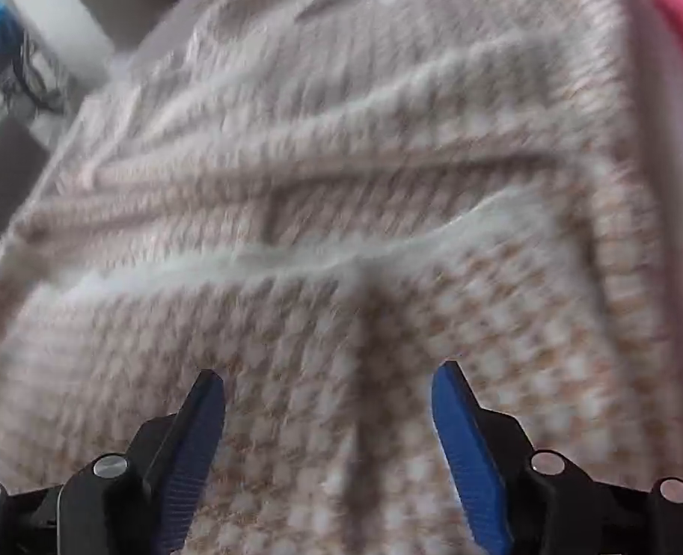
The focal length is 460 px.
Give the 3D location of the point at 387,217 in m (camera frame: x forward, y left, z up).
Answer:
(0.196, -0.020, 0.026)

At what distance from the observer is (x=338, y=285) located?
180 mm

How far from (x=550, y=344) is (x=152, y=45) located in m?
0.613

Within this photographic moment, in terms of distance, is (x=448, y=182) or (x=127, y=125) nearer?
(x=448, y=182)

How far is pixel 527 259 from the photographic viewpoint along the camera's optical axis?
0.158 metres

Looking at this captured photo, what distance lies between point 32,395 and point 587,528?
0.839 ft

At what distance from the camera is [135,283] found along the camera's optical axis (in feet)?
0.739

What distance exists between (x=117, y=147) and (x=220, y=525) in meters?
0.293

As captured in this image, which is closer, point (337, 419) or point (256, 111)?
point (337, 419)

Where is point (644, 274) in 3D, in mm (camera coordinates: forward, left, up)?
(141, -110, 0)

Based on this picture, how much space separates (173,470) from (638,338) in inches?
5.64

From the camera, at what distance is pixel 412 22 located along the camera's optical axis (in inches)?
10.12

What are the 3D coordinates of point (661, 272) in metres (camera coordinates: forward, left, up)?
(0.145, -0.122, 0.001)

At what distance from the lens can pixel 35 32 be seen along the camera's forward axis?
1.331 meters

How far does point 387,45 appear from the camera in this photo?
0.838 ft

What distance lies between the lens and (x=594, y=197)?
0.515 feet

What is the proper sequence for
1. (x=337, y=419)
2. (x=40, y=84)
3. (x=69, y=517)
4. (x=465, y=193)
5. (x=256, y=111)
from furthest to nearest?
(x=40, y=84) > (x=256, y=111) > (x=465, y=193) > (x=337, y=419) > (x=69, y=517)

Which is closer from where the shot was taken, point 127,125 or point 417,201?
point 417,201

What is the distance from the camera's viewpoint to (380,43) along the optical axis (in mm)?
259

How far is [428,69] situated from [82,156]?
30.8 centimetres

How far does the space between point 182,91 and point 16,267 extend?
0.648 ft

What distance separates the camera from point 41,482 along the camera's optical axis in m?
0.173

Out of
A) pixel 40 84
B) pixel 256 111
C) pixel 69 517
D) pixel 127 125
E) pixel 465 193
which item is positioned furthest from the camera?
pixel 40 84
